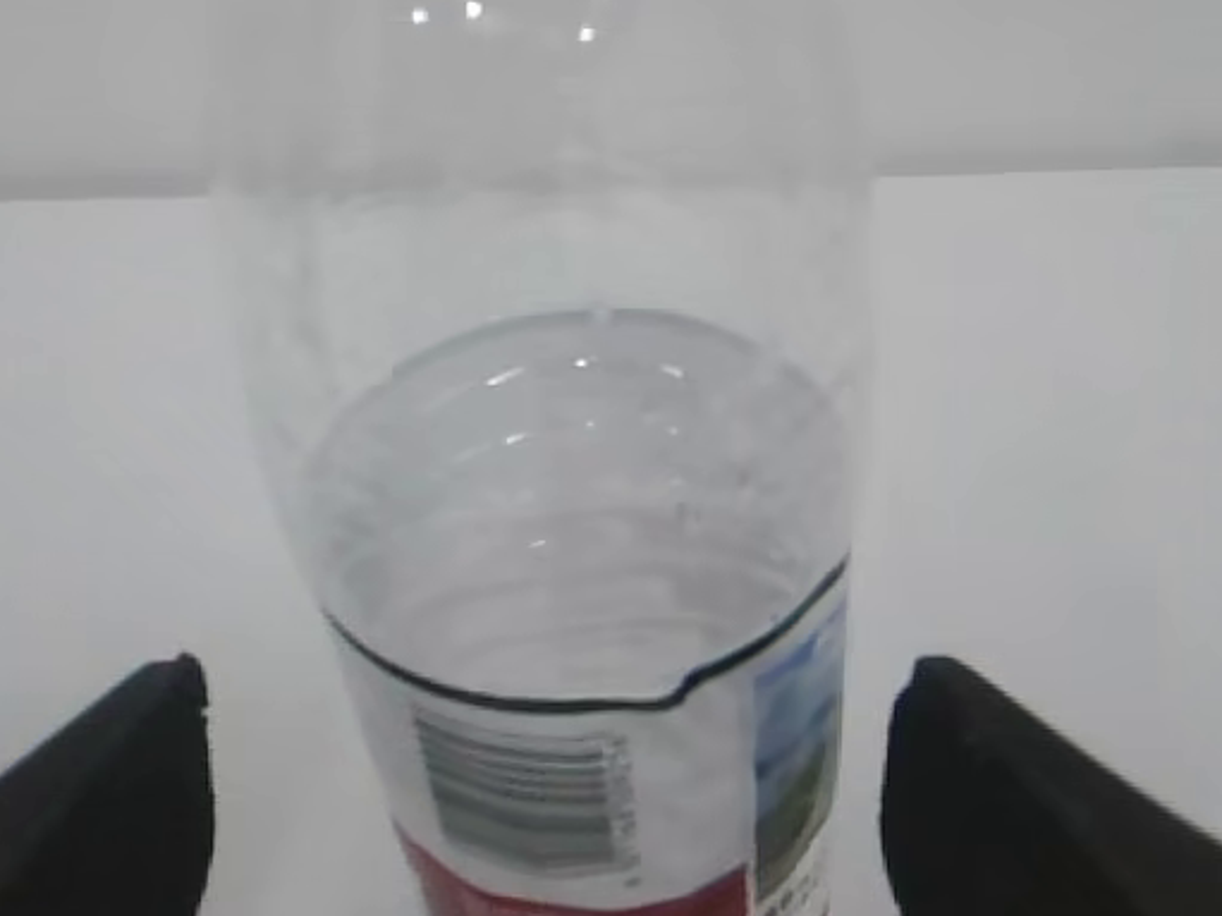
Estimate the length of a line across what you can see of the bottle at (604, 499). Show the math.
Actual size: about 15.0 cm
Opposite edges: (276, 499), (852, 499)
Size in the image = 852 - 276 = 576 px
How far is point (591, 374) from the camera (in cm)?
33.5
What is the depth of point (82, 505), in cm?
32.1
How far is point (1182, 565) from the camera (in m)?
0.263
